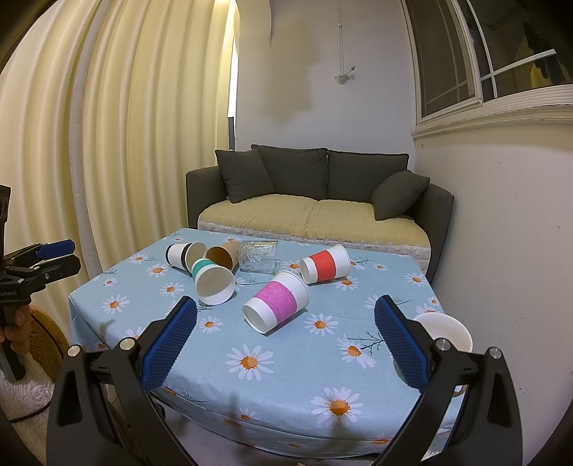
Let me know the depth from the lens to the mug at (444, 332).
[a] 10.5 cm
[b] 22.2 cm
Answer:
b
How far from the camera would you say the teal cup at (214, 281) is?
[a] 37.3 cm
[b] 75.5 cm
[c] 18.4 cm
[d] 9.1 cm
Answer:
a
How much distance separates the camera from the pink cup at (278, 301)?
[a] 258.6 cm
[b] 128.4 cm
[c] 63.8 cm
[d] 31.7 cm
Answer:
d
